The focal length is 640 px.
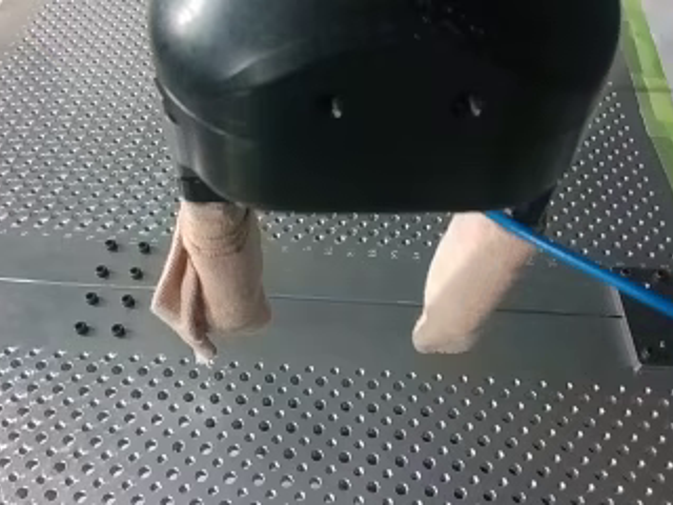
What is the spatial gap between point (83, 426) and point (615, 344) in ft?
1.398

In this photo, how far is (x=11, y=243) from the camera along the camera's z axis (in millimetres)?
581

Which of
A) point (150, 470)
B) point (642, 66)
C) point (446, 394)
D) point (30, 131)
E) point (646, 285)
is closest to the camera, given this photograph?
point (150, 470)

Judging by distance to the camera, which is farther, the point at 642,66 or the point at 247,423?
the point at 642,66

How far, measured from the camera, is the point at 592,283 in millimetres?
575

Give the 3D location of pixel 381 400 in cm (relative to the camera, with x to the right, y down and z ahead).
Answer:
(3.5, 11.4, 49.0)

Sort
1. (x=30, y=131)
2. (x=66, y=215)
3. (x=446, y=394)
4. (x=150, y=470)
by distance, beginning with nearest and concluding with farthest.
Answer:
1. (x=150, y=470)
2. (x=446, y=394)
3. (x=66, y=215)
4. (x=30, y=131)

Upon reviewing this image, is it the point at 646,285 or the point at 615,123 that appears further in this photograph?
the point at 615,123

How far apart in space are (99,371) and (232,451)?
129mm

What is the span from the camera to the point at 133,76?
750mm

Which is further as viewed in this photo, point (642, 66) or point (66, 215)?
point (642, 66)

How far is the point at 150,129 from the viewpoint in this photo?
69.2 centimetres

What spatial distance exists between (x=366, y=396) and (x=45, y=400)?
0.246 m

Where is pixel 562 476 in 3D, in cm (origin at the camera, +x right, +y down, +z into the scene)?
(16.0, 15.9, 45.6)

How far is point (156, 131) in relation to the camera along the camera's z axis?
27.20 inches

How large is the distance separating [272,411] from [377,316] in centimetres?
12.3

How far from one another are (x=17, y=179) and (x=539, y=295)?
514 mm

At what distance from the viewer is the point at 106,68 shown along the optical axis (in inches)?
29.84

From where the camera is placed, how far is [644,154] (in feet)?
2.258

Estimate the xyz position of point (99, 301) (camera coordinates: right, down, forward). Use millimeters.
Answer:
(-203, 42, 541)

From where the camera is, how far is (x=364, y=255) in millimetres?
587

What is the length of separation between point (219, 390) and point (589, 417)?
0.282m

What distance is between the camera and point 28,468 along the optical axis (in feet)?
1.458
